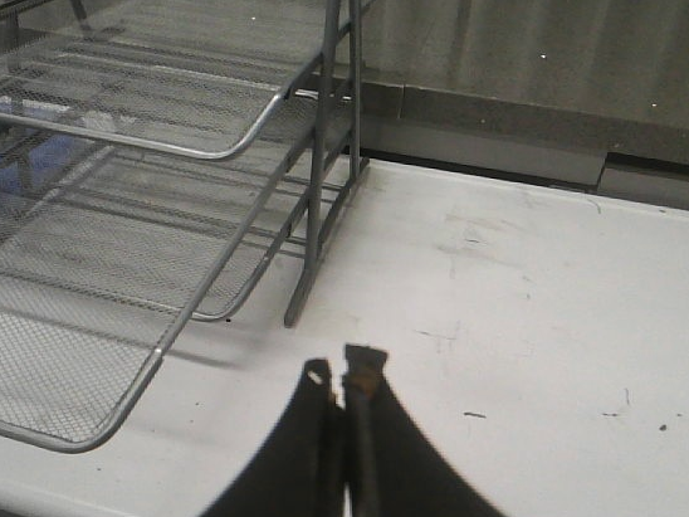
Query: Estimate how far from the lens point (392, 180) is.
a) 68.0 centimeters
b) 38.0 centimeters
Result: a)
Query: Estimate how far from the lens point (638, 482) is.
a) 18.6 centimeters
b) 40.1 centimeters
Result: b)
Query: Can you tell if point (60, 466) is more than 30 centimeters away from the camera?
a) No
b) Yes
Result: b)
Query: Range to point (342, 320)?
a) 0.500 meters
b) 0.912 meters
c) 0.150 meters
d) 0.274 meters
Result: a)
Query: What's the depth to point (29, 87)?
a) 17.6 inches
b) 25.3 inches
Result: a)
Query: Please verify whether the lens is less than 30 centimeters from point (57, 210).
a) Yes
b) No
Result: b)
